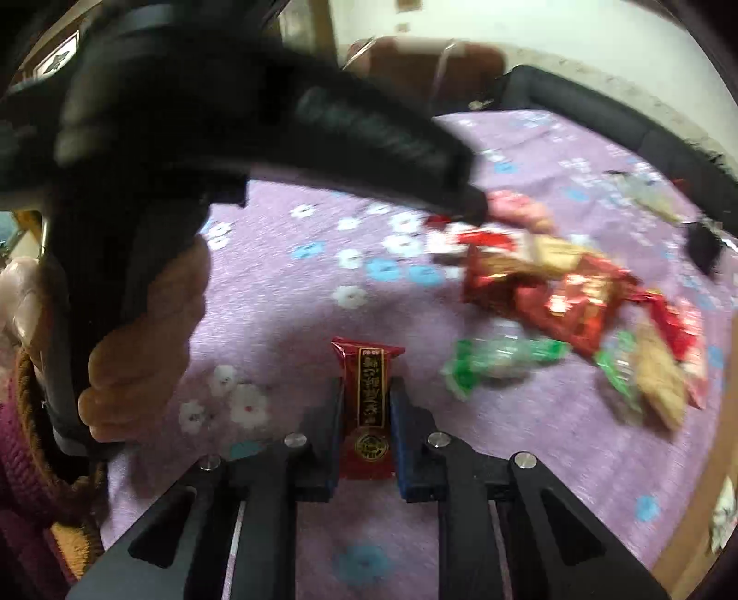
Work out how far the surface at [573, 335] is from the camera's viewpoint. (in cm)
I'd say 13.1 cm.
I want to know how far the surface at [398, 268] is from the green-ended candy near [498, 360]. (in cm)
Close to 8.9 cm.
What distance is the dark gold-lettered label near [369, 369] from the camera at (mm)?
It's roughly 116 mm from the lens.
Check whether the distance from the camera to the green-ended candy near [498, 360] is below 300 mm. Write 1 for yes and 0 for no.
1
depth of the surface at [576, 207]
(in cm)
About 21.2 cm from the camera.
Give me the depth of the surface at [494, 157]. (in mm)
I'd estimate 274 mm.
